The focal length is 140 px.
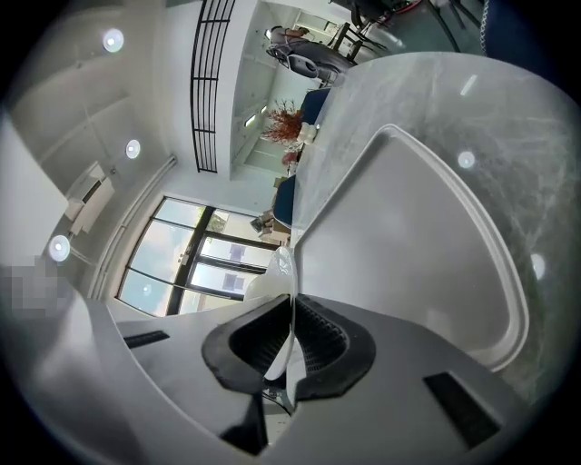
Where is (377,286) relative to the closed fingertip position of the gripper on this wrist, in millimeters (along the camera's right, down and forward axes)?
(108, 16, 33)

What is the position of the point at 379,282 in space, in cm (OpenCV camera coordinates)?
(10.2, 6.3, 13.8)

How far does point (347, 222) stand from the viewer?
224mm

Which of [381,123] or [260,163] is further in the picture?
[260,163]

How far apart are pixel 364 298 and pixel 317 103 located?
940 mm

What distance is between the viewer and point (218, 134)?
3.263 m

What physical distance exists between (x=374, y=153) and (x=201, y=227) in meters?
4.432

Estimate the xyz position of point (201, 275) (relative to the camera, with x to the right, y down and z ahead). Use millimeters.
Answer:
(-2309, 1215, 3065)

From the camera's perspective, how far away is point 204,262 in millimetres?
3234

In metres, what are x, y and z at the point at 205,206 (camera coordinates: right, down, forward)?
(-2.781, -0.705, 3.986)

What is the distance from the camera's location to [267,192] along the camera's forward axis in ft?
15.560

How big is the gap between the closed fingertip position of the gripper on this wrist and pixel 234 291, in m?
3.705

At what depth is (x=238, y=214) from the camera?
13.964ft

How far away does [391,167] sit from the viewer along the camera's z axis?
14.5cm

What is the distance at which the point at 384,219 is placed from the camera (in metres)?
0.150

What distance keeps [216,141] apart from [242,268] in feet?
12.521

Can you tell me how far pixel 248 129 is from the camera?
4393mm

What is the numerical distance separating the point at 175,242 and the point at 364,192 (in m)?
4.532

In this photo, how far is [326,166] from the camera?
1.279ft

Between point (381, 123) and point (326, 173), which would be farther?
point (326, 173)

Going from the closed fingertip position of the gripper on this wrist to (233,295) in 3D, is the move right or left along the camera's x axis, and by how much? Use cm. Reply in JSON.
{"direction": "left", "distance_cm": 145.2}

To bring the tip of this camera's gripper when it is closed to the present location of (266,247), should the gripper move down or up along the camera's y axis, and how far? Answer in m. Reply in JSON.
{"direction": "down", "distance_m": 0.509}

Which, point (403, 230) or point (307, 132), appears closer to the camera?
point (403, 230)

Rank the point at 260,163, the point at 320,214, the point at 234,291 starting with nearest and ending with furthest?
1. the point at 320,214
2. the point at 234,291
3. the point at 260,163

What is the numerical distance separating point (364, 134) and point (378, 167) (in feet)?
0.391

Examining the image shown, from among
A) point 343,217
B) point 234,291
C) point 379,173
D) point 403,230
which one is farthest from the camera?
point 234,291

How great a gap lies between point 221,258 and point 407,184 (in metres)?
3.987
